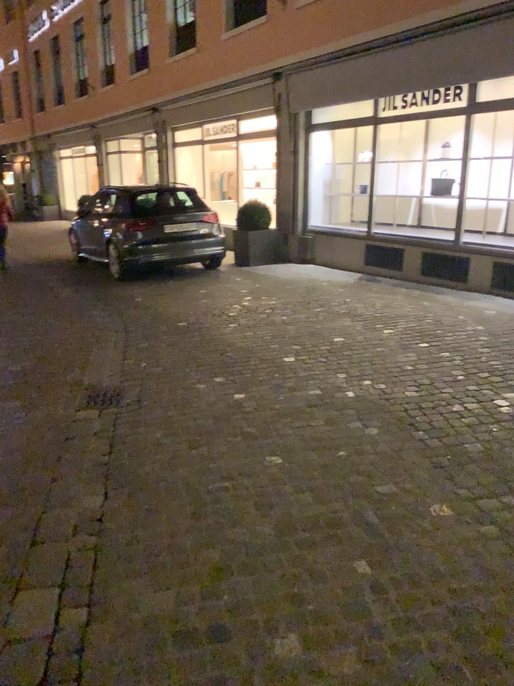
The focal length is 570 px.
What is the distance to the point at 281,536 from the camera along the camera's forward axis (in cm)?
230

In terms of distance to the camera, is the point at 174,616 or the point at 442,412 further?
the point at 442,412

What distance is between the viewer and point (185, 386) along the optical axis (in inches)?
161

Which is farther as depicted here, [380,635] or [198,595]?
[198,595]

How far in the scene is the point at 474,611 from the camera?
187 centimetres

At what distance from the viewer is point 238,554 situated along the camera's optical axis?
7.19ft

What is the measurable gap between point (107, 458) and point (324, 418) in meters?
1.28

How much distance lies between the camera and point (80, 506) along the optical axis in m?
2.58

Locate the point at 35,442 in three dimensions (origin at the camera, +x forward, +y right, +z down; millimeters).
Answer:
(3227, -1256, 605)

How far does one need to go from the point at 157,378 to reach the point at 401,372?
5.93 feet

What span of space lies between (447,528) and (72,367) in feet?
10.6

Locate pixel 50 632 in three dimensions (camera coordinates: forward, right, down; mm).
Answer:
(1847, -667, 965)

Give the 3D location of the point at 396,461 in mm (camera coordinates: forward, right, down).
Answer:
(2887, 713, 637)

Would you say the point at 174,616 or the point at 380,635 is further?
the point at 174,616

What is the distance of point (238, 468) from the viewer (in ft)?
9.42

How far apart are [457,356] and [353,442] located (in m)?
1.73

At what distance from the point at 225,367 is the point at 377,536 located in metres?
2.37

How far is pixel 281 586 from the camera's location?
2004mm

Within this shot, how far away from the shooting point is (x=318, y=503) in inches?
99.3

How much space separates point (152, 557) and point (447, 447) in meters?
1.66

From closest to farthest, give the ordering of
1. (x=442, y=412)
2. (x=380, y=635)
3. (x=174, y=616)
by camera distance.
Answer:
1. (x=380, y=635)
2. (x=174, y=616)
3. (x=442, y=412)

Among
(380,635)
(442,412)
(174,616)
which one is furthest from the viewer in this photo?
(442,412)

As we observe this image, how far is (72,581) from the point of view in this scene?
6.84 feet
